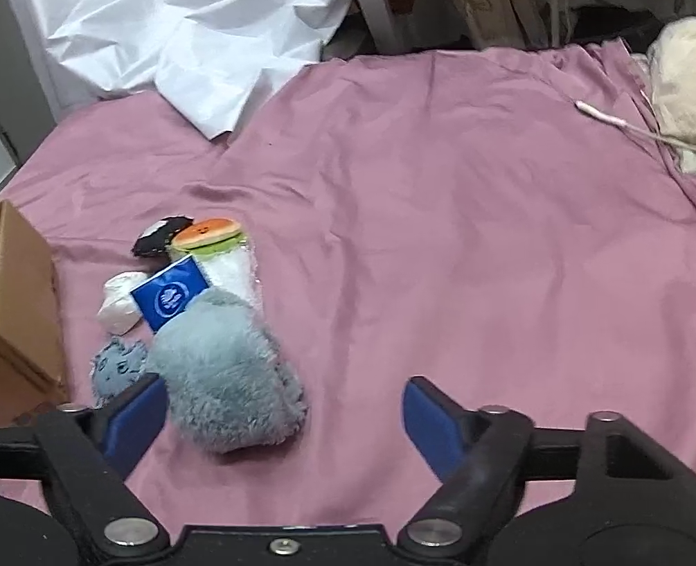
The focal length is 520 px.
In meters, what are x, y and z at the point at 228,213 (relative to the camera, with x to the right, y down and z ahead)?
(-0.108, -0.063, 0.459)

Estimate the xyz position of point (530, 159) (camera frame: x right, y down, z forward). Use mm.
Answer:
(168, -109, 442)

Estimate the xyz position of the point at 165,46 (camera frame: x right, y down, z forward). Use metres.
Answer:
(-0.278, -0.371, 0.710)

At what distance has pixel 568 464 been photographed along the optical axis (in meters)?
0.087

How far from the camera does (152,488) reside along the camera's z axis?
27.9cm

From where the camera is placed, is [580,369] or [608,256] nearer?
[580,369]

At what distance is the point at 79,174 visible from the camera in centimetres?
57.9

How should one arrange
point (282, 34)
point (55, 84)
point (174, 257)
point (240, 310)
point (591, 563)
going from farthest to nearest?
1. point (55, 84)
2. point (282, 34)
3. point (174, 257)
4. point (240, 310)
5. point (591, 563)

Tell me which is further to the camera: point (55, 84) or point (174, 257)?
point (55, 84)

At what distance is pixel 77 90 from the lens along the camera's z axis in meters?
0.855

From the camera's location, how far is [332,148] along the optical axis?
18.88 inches

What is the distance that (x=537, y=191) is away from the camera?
410mm

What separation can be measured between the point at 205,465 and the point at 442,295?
0.189 metres

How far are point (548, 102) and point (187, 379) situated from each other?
0.456m

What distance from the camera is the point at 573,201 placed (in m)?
0.395

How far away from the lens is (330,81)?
0.575 meters

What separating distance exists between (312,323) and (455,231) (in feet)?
0.432

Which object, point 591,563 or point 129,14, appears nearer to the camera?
point 591,563

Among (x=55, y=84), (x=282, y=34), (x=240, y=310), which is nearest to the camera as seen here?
(x=240, y=310)

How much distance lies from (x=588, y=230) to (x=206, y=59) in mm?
594

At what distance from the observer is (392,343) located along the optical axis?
1.070ft

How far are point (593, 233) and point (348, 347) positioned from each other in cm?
20.7

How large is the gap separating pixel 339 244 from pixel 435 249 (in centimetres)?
7.1
